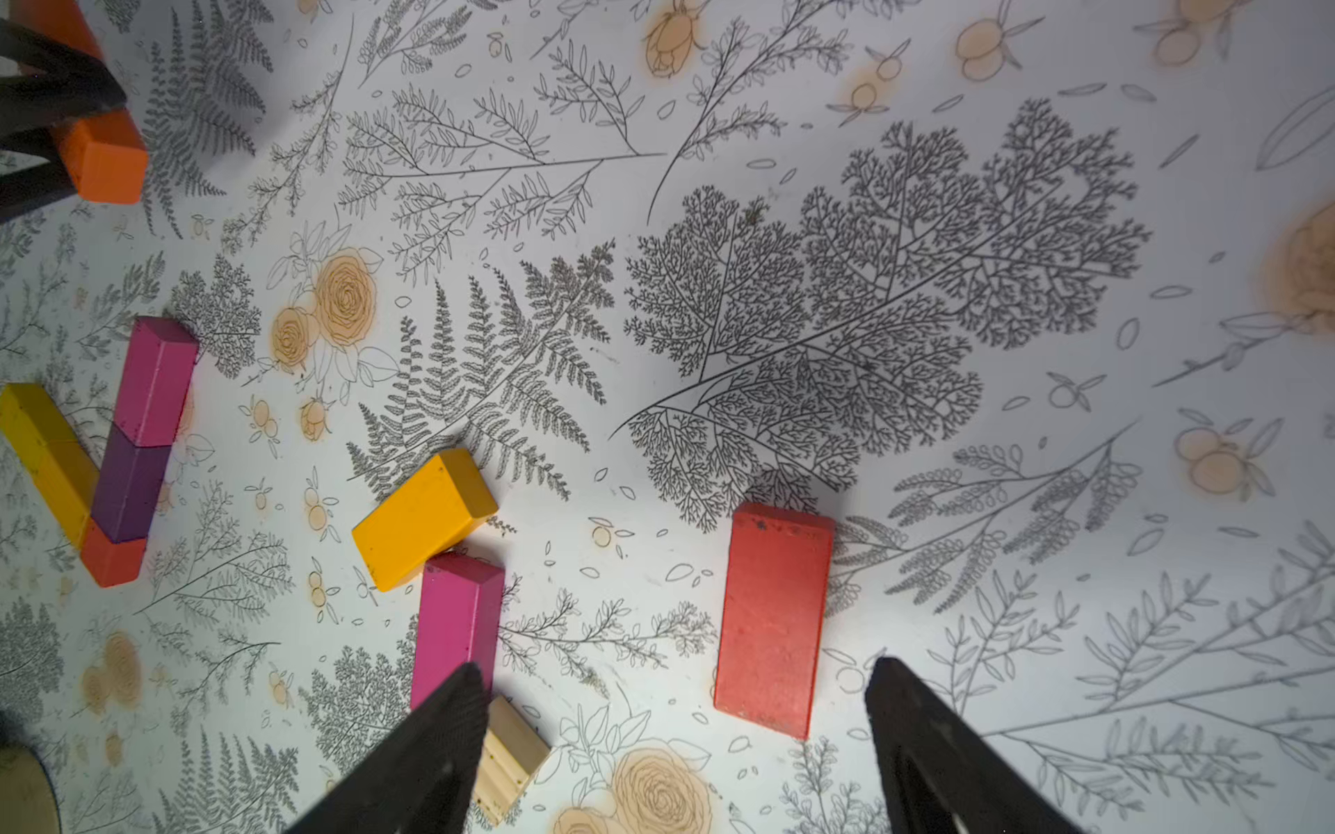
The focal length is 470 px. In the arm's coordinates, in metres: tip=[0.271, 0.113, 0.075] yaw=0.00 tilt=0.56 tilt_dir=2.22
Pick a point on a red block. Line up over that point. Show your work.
Red block: pixel (781, 548)
Going straight down, the gripper lands at: (735, 593)
Offset right in the picture ≈ 0.013 m
Offset up in the picture ≈ 0.014 m
Picture right, in the arm's axes = (cos(yaw), sin(yaw)) = (cos(0.00), sin(0.00)) = (1.000, 0.000)
Picture up, in the arm's axes = (-sin(yaw), cos(yaw)) = (0.000, 1.000)
Move = offset right × picture right + offset up × picture up = 0.013 × (1.000, 0.000) + 0.014 × (0.000, 1.000) = (0.013, 0.014) m
Goal = tip + move = (0.271, 0.113) + (0.013, 0.014) = (0.284, 0.127) m
Distance to move = √(0.013² + 0.014²) = 0.019 m
Lined up to begin with (within 0.02 m)? 0.019 < 0.02, so yes
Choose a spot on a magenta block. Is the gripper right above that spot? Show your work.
Magenta block: pixel (461, 583)
Going straight down, the gripper lands at: (735, 593)
Offset right in the picture ≈ -0.107 m
Offset up in the picture ≈ -0.012 m (as if seen from straight overhead; perspective puts the point's pixel above the landing spot)
Picture right, in the arm's axes = (cos(yaw), sin(yaw)) = (cos(0.00), sin(0.00)) = (1.000, 0.000)
Picture up, in the arm's axes = (-sin(yaw), cos(yaw)) = (0.000, 1.000)
Move = offset right × picture right + offset up × picture up = -0.107 × (1.000, 0.000) + (-0.012) × (0.000, 1.000) = (-0.107, -0.012) m
Goal = tip + move = (0.271, 0.113) + (-0.107, -0.012) = (0.164, 0.101) m
Distance to move = √((-0.107)² + (-0.012)²) = 0.108 m
Lined up (within 0.02 m)? 0.108 ≥ 0.02, so no
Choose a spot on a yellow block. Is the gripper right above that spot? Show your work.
Yellow block: pixel (442, 502)
Going straight down, the gripper lands at: (735, 593)
Offset right in the picture ≈ -0.115 m
Offset up in the picture ≈ 0.017 m
Picture right, in the arm's axes = (cos(yaw), sin(yaw)) = (cos(0.00), sin(0.00)) = (1.000, 0.000)
Picture up, in the arm's axes = (-sin(yaw), cos(yaw)) = (0.000, 1.000)
Move = offset right × picture right + offset up × picture up = -0.115 × (1.000, 0.000) + 0.017 × (0.000, 1.000) = (-0.115, 0.017) m
Goal = tip + move = (0.271, 0.113) + (-0.115, 0.017) = (0.156, 0.130) m
Distance to move = √((-0.115)² + 0.017²) = 0.116 m
Lined up (within 0.02 m)? 0.116 ≥ 0.02, so no
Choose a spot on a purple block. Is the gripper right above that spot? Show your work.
Purple block: pixel (132, 473)
Going straight down, the gripper lands at: (735, 593)
Offset right in the picture ≈ -0.337 m
Offset up in the picture ≈ 0.015 m
Picture right, in the arm's axes = (cos(yaw), sin(yaw)) = (cos(0.00), sin(0.00)) = (1.000, 0.000)
Picture up, in the arm's axes = (-sin(yaw), cos(yaw)) = (0.000, 1.000)
Move = offset right × picture right + offset up × picture up = -0.337 × (1.000, 0.000) + 0.015 × (0.000, 1.000) = (-0.337, 0.015) m
Goal = tip + move = (0.271, 0.113) + (-0.337, 0.015) = (-0.066, 0.128) m
Distance to move = √((-0.337)² + 0.015²) = 0.337 m
Lined up (within 0.02 m)? 0.337 ≥ 0.02, so no
